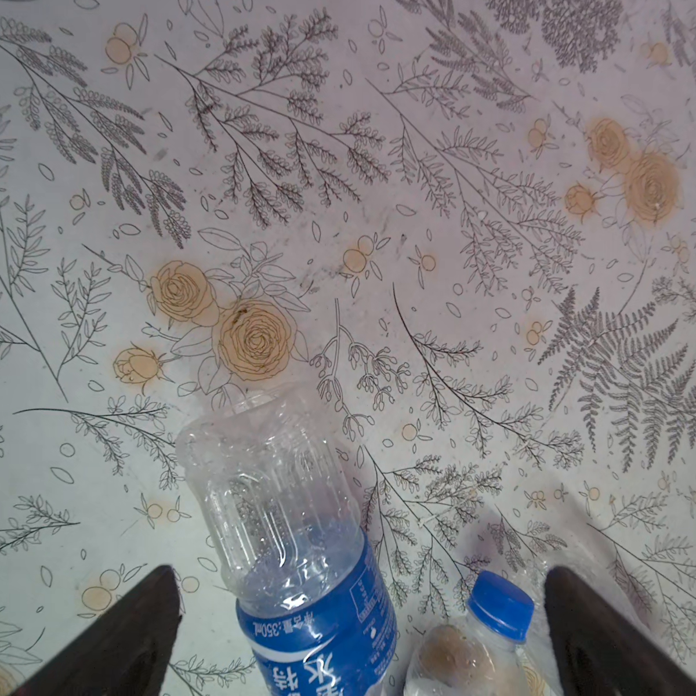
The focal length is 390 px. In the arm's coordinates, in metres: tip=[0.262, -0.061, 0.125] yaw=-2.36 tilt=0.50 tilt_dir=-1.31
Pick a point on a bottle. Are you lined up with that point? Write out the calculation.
Bottle: at (265, 479)
Where the gripper would land: (310, 453)
Gap right in the image ≈ -0.023 m
Gap up in the image ≈ -0.011 m
Image right, in the arm's axes = (cos(yaw), sin(yaw)) = (cos(-2.36), sin(-2.36)) = (-0.710, -0.704)
Image up, in the arm's axes = (-sin(yaw), cos(yaw)) = (0.704, -0.710)
Move = gap right × image right + gap up × image up = -0.023 × (-0.710, -0.704) + (-0.011) × (0.704, -0.710) = (0.009, 0.024) m
Target = tip + move = (0.262, -0.061) + (0.009, 0.024) = (0.271, -0.037) m
Length of the move = √(0.009² + 0.024²) = 0.026 m
Lined up (within 0.02 m)? 0.026 ≥ 0.02, so no
